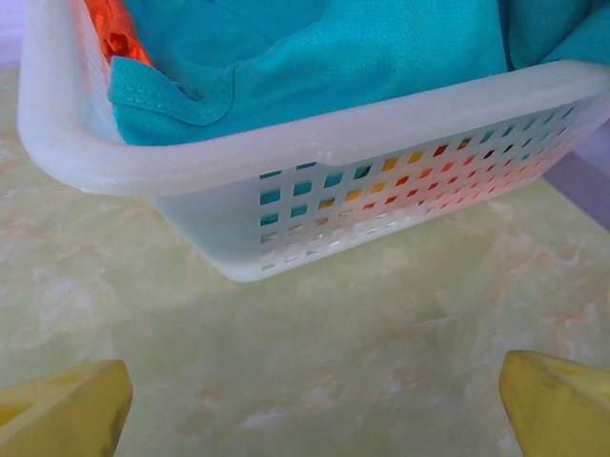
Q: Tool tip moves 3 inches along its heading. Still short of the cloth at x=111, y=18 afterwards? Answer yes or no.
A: yes
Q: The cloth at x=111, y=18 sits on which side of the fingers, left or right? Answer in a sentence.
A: The side of the gripper that the cloth at x=111, y=18 is on is the left.
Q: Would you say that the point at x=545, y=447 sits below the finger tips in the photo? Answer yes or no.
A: Yes.
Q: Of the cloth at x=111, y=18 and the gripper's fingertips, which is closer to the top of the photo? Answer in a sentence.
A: The cloth at x=111, y=18 is closer to the top edge than the gripper's fingertips.
